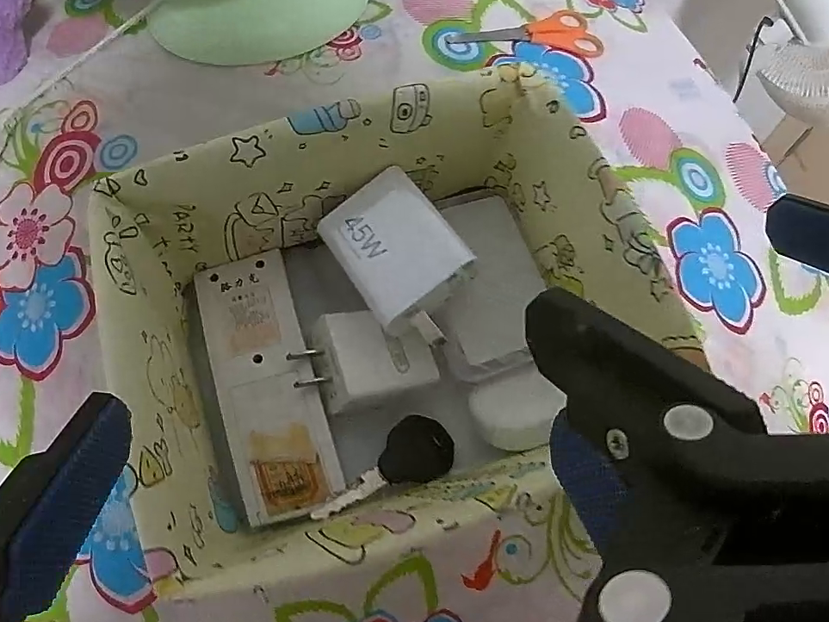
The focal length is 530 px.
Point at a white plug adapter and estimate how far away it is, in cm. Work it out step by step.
Location: (400, 252)
Edge pixels: (353, 195), (439, 305)
Apparent size = √((439 − 353)² + (305 − 195)²) = 140 px
Physical size ≈ 5.9 cm
Depth = focal length × physical size ÷ apparent size = 530 × 5.9 ÷ 140 = 22.3 cm
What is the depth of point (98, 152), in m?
0.314
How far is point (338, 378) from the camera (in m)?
0.212
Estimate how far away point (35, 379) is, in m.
0.248
